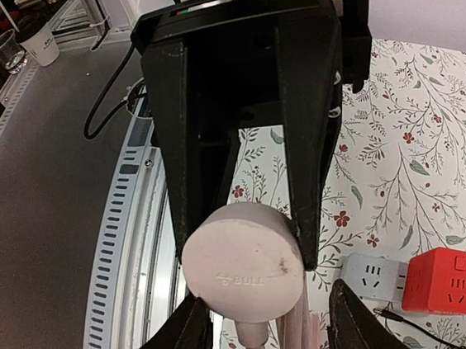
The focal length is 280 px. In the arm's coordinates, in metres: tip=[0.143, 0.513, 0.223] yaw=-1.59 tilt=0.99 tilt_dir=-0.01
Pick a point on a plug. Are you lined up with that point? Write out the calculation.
Plug: pixel (241, 258)
Spot straight below the gripper: (268, 294)
Offset right in the image ≈ -0.007 m
Offset up in the image ≈ 0.008 m
Image right, in the arm's axes = (cos(yaw), sin(yaw)) = (cos(-1.59), sin(-1.59)) = (-0.019, -1.000)
Image up, in the arm's axes = (-sin(yaw), cos(yaw)) = (1.000, -0.019)
Move = offset right * image right + offset up * image up = -0.007 * (-0.019, -1.000) + 0.008 * (1.000, -0.019) = (0.008, 0.007) m
Goal = tip + move = (0.143, 0.513) + (0.008, 0.007) = (0.151, 0.520) m
Distance to move = sqrt(0.008^2 + 0.007^2) = 0.011 m
Lined up (within 0.02 m)? 0.011 < 0.02, so yes
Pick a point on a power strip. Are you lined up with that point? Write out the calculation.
Power strip: pixel (375, 278)
Spot straight below the gripper: (268, 294)
Offset right in the image ≈ 0.110 m
Offset up in the image ≈ 0.016 m
Image right, in the arm's axes = (cos(yaw), sin(yaw)) = (cos(-1.59), sin(-1.59)) = (-0.019, -1.000)
Image up, in the arm's axes = (-sin(yaw), cos(yaw)) = (1.000, -0.019)
Move = offset right * image right + offset up * image up = 0.110 * (-0.019, -1.000) + 0.016 * (1.000, -0.019) = (0.014, -0.110) m
Goal = tip + move = (0.143, 0.513) + (0.014, -0.110) = (0.157, 0.403) m
Distance to move = sqrt(0.014^2 + (-0.110)^2) = 0.111 m
Lined up (within 0.02 m)? 0.111 >= 0.02, so no
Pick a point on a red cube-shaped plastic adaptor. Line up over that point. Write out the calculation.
Red cube-shaped plastic adaptor: pixel (443, 282)
Spot straight below the gripper: (268, 294)
Offset right in the image ≈ 0.153 m
Offset up in the image ≈ -0.003 m
Image right, in the arm's axes = (cos(yaw), sin(yaw)) = (cos(-1.59), sin(-1.59)) = (-0.019, -1.000)
Image up, in the arm's axes = (-sin(yaw), cos(yaw)) = (1.000, -0.019)
Move = offset right * image right + offset up * image up = 0.153 * (-0.019, -1.000) + (-0.003) * (1.000, -0.019) = (-0.006, -0.153) m
Goal = tip + move = (0.143, 0.513) + (-0.006, -0.153) = (0.137, 0.360) m
Distance to move = sqrt((-0.006)^2 + (-0.153)^2) = 0.153 m
Already lined up (within 0.02 m)? 0.153 >= 0.02, so no
